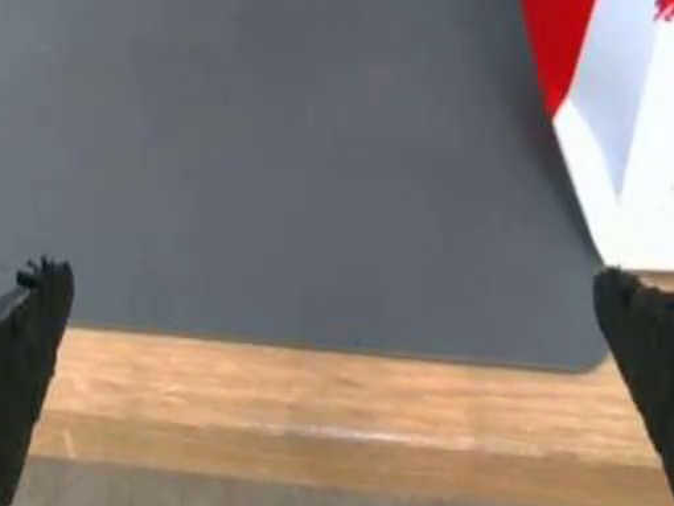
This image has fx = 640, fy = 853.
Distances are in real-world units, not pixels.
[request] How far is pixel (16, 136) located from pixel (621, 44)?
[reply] Roughly 22.7cm.
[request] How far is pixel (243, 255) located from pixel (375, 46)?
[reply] Roughly 11.4cm.
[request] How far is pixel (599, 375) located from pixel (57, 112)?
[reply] Roughly 22.4cm.
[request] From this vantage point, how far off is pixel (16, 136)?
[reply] Roughly 26.2cm.
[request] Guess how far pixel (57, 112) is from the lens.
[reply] Roughly 27.0cm.
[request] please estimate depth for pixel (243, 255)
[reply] Roughly 22.3cm.
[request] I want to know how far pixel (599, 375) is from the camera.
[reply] Roughly 19.9cm.
